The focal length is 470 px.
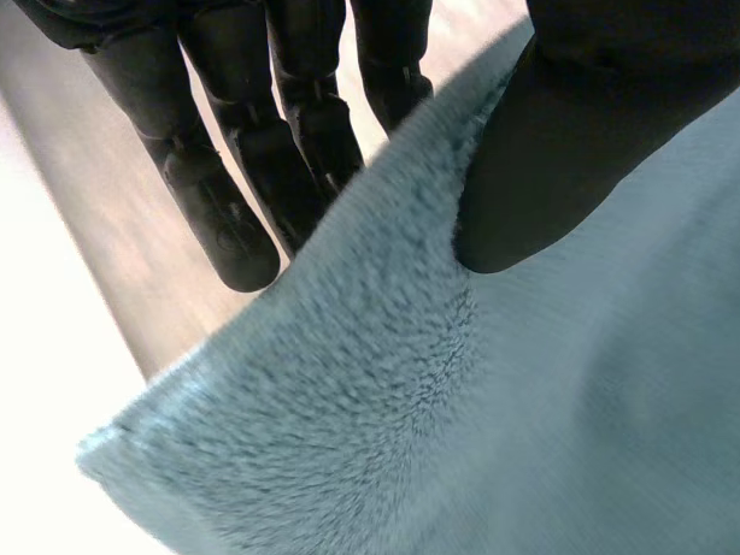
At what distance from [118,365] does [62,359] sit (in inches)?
2.66

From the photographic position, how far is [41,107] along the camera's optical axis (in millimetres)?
808

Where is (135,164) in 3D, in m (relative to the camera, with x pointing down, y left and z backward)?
(-0.179, 0.371, -0.750)

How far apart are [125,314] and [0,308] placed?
14.8 cm

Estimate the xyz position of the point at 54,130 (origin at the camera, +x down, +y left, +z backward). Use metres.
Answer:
(-0.247, 0.529, -0.795)

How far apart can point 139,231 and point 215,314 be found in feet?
0.65

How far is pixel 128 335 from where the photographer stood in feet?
2.25

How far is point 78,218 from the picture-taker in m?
0.76

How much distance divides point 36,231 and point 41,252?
0.04 m

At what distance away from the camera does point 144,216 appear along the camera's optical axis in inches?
28.74

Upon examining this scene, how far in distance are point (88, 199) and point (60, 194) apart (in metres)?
0.05

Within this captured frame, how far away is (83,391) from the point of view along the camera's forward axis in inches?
23.89

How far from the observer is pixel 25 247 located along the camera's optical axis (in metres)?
0.69

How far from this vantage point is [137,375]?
0.66m

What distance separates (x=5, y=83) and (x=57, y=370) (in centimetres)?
56.8

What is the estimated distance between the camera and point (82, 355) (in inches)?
25.08

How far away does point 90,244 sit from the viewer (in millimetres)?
743

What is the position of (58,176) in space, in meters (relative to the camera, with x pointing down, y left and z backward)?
(-0.167, 0.512, -0.777)
